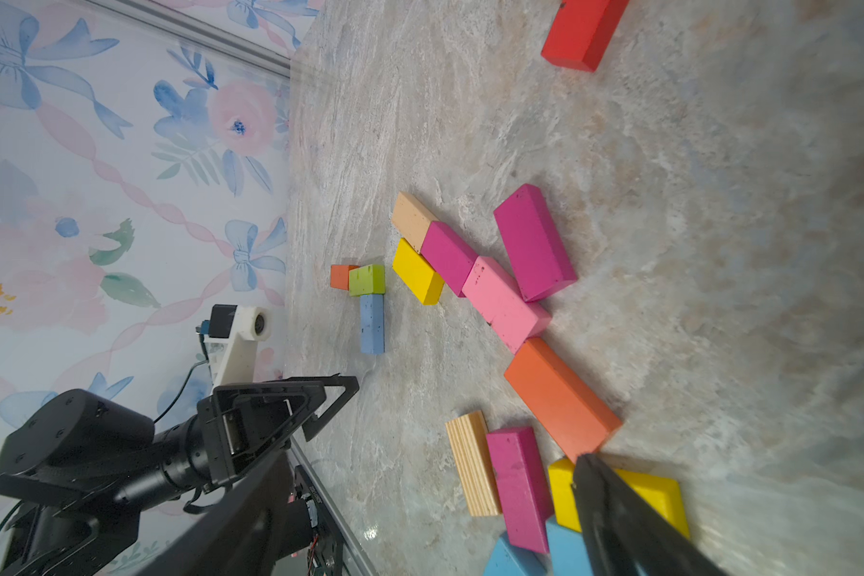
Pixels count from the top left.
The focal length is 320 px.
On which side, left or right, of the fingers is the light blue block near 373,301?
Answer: left
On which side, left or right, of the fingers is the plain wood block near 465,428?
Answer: right
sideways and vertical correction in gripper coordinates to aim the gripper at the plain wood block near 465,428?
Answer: right: 0.019 metres and down: 0.101 metres
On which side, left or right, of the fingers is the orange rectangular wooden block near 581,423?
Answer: right
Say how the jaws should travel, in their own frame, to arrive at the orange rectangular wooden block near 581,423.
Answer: right: 0.072 metres, down: 0.043 metres and forward: 0.057 metres
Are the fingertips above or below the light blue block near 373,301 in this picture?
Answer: below
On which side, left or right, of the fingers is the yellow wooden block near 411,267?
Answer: left
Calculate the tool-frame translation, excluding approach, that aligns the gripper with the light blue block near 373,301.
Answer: left: 0.072 metres and down: 0.079 metres
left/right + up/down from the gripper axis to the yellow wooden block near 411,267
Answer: left: 0.026 metres and down: 0.026 metres
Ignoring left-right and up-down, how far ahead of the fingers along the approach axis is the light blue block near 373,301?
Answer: 0.242 metres
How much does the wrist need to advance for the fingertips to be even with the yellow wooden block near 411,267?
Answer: 0.206 metres
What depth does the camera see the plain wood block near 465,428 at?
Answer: 0.232 metres
